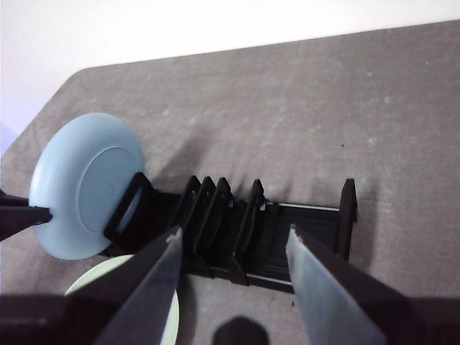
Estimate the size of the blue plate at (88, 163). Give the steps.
Real size ≈ 18.3 cm
Opposite edges: (50, 253), (113, 117)
Size in the image = √((113 - 50)² + (253 - 117)²) = 150 px
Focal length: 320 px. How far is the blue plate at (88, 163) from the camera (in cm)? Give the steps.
Distance from the camera = focal length × real size / size in the image = 320 × 18.3 / 150 = 39.0 cm
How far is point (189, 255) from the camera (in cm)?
40.2
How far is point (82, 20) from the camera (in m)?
0.82
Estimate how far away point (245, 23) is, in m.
0.69
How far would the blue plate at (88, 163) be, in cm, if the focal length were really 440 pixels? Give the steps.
Distance from the camera = focal length × real size / size in the image = 440 × 18.3 / 150 = 53.7 cm
